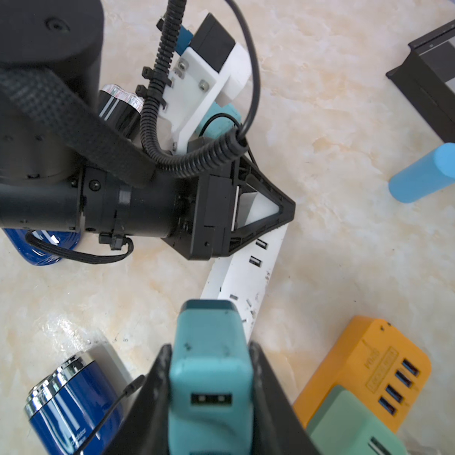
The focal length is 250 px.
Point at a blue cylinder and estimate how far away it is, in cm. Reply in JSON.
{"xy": [429, 173], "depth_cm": 21.0}
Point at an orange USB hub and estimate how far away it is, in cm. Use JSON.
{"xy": [367, 366], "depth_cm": 18.9}
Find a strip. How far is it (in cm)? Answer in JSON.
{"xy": [246, 276], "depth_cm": 21.4}
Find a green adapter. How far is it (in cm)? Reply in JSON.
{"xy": [353, 425], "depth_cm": 14.7}
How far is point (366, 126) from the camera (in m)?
0.279
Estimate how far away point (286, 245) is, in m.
0.247
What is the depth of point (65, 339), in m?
0.231
